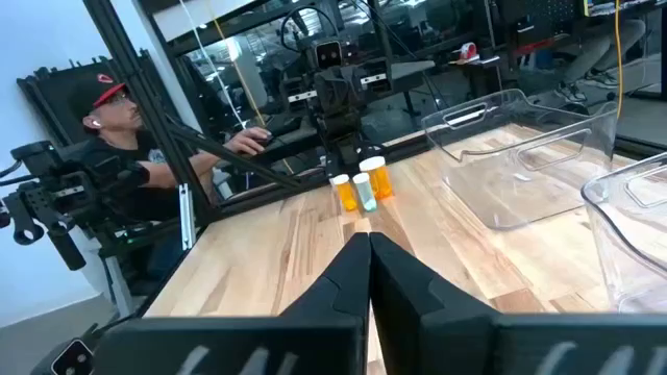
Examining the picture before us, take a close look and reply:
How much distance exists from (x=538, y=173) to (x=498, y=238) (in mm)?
85

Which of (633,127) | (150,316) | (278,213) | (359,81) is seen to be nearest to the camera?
(150,316)

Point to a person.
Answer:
(107,153)

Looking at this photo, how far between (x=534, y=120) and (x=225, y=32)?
10.564 ft

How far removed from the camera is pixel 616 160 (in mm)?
440

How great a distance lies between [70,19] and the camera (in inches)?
90.35

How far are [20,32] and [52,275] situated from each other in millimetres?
1667

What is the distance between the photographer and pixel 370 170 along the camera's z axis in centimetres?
57.4

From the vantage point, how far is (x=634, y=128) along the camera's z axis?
227.3cm

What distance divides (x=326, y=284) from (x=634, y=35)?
312.5cm

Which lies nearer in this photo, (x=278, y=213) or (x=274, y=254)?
(x=274, y=254)

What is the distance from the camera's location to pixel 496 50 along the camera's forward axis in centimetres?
223.1

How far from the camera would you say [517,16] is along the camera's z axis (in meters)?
1.94

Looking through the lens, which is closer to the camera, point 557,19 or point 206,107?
point 557,19

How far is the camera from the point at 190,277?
21.46 inches

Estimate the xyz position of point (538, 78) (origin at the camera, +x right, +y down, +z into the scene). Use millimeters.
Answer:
(1775, -982, 3029)

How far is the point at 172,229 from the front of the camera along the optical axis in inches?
30.42

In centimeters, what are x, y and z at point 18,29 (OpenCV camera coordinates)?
(-192.6, -94.1, 200.7)
